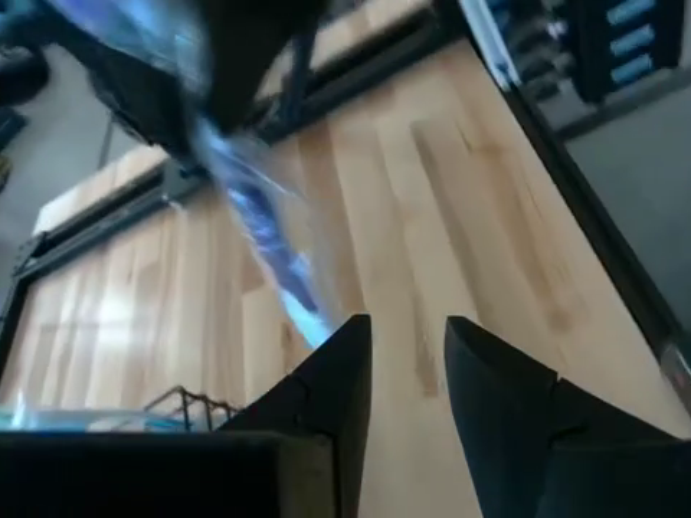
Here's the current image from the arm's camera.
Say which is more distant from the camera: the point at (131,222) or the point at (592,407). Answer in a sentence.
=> That's the point at (131,222).
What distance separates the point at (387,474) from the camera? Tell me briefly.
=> Around 0.328 m.
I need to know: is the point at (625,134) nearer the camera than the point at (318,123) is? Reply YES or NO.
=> NO
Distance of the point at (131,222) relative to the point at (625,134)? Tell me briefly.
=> Roughly 1.199 m in a straight line.
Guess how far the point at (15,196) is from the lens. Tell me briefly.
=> 3.384 m from the camera.
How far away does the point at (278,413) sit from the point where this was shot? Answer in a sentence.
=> The point at (278,413) sits about 0.063 m away.
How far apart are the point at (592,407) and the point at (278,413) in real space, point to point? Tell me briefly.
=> 0.043 m
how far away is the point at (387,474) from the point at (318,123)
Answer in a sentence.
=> My estimate is 0.407 m.
